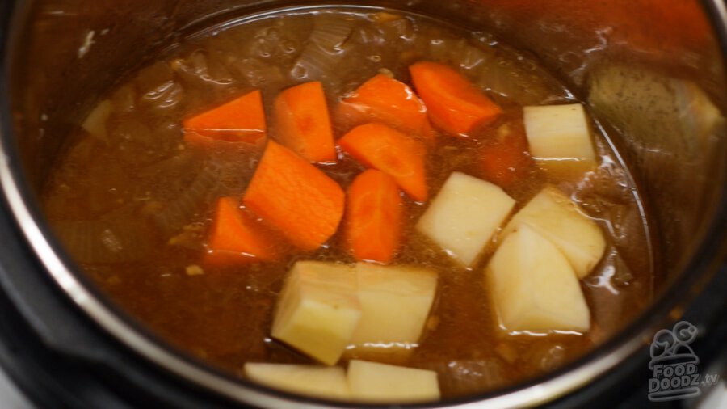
range to the orange carrot piece at [295, 197]: 39 cm
3D dist the white potato piece at [535, 286] to the spot at [638, 158]: 9 cm
straight-line distance the orange carrot piece at [295, 197] to the spot at [388, 293]: 5 cm
the white potato piece at [535, 286] camera depth: 37 cm
3D dist the spot at [523, 231] to the spot at [516, 137]: 5 cm
depth of the spot at [516, 137]: 42 cm
the spot at [388, 293] camera range: 36 cm
